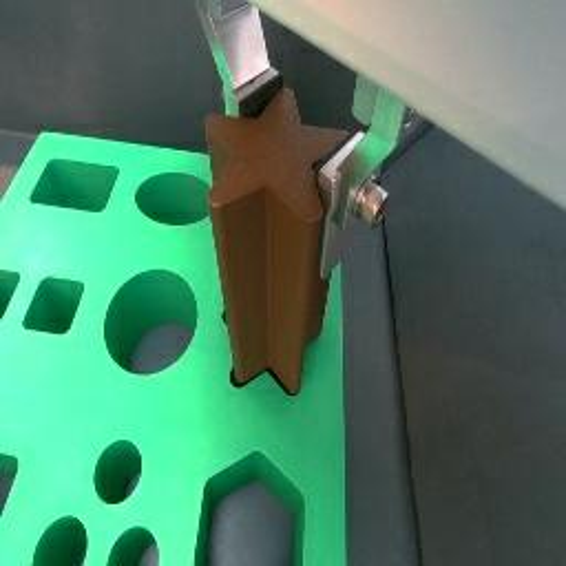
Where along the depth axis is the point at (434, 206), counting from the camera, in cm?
27.3
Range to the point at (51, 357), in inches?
7.3
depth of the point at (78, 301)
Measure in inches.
8.6
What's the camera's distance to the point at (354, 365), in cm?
25.1
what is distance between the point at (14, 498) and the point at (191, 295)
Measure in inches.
4.4
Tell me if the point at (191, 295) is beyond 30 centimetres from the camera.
No
